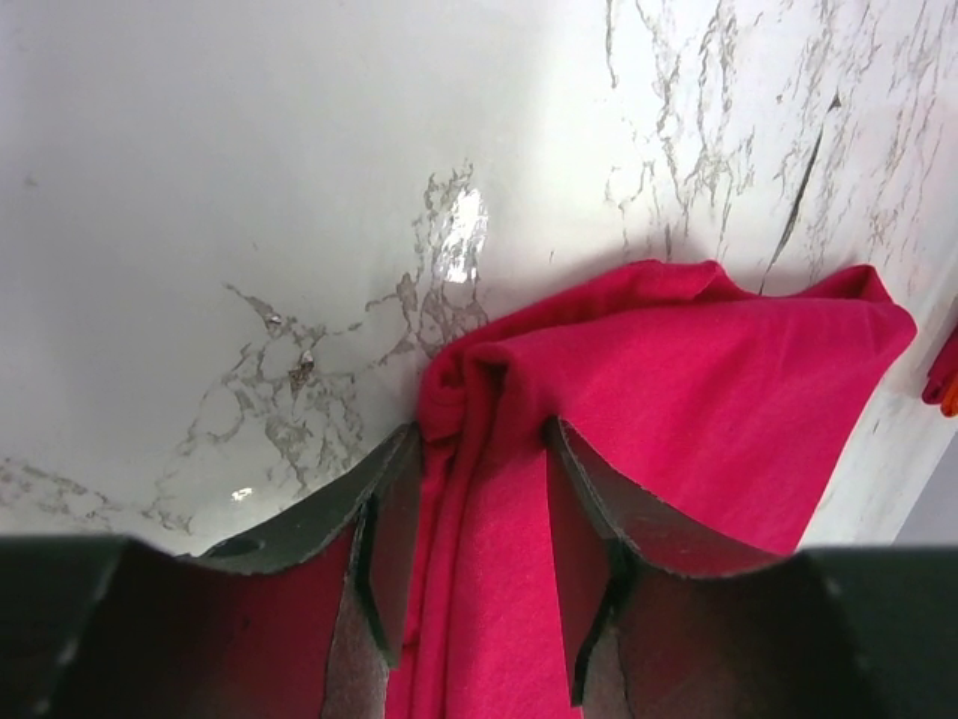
Would a move to the left bring the gripper in line with the cloth near (720, 393)? True or false? Answer: false
With 2 centimetres more along my pointing direction, would I still be short of the cloth near (720, 393)? True or false? Answer: true
